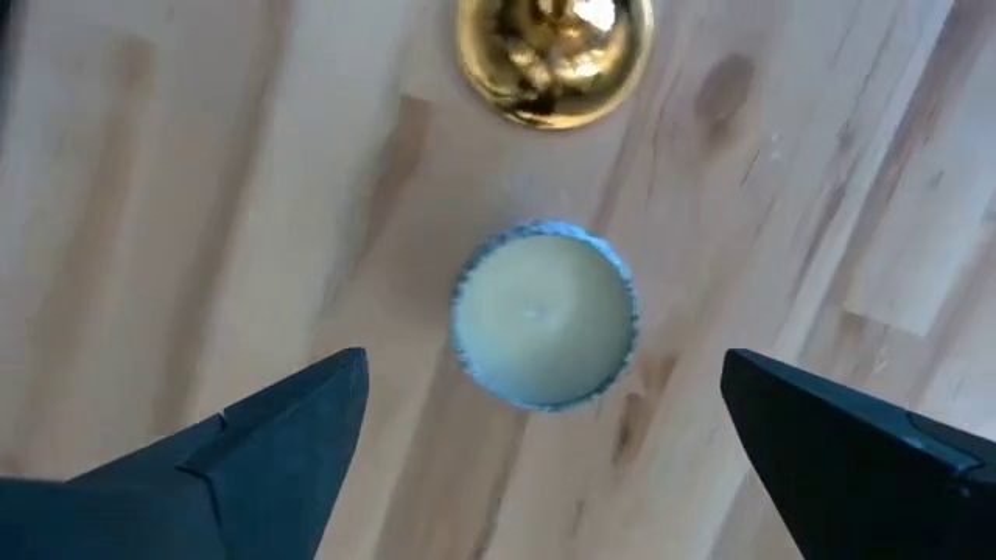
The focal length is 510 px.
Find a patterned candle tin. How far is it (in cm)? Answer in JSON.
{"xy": [537, 227], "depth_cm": 15.9}
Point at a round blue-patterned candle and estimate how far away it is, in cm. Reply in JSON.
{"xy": [545, 296], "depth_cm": 16.5}
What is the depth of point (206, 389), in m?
0.200
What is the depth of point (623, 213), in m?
0.191
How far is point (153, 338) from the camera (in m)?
0.197
